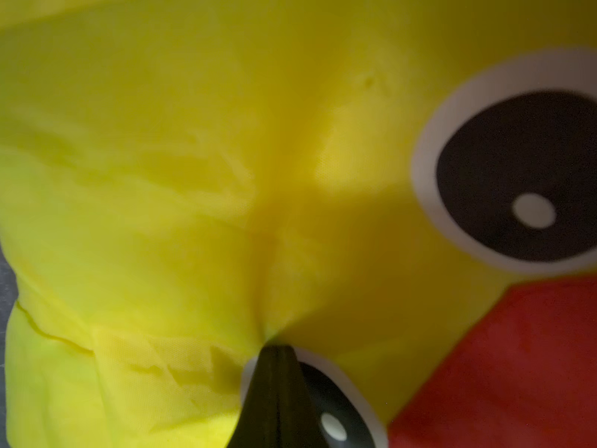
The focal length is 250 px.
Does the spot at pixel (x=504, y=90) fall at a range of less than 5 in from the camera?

Yes

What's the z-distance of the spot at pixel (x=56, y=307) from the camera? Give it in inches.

Approx. 3.9 in

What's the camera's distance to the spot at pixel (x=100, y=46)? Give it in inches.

Approx. 2.9 in

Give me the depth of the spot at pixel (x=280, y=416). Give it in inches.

Approx. 2.5 in

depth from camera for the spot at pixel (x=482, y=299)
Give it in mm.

Approx. 85 mm

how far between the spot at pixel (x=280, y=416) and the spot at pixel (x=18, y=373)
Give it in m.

Approx. 0.145 m

